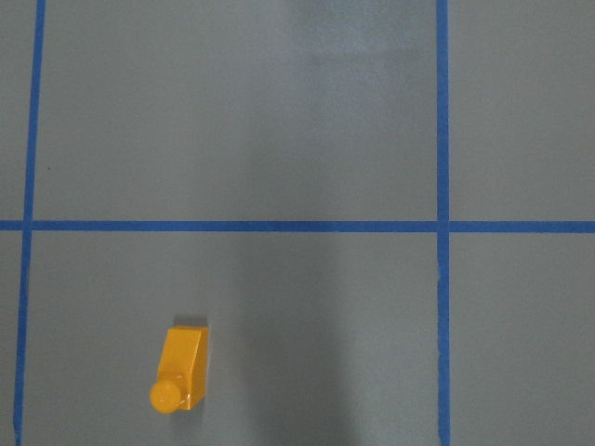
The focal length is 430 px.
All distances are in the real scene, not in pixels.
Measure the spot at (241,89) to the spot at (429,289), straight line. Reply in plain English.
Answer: As the crow flies, the spot at (241,89) to the spot at (429,289) is 25.3 centimetres.
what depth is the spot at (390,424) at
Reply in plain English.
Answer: Along the camera's viewing axis, the spot at (390,424) is 37.6 centimetres out.
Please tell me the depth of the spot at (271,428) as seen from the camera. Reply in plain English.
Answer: Judging by eye, the spot at (271,428) is 38.8 centimetres from the camera.
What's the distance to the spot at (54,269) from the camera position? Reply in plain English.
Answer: The camera's distance to the spot at (54,269) comes out to 42.3 centimetres.
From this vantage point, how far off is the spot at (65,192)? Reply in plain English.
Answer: From the lens, the spot at (65,192) is about 42.6 centimetres away.
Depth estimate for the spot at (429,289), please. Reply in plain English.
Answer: The range from the camera to the spot at (429,289) is 37.8 centimetres.
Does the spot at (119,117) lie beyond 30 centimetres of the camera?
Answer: yes
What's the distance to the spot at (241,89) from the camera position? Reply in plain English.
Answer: The z-distance from the camera to the spot at (241,89) is 40.9 centimetres.
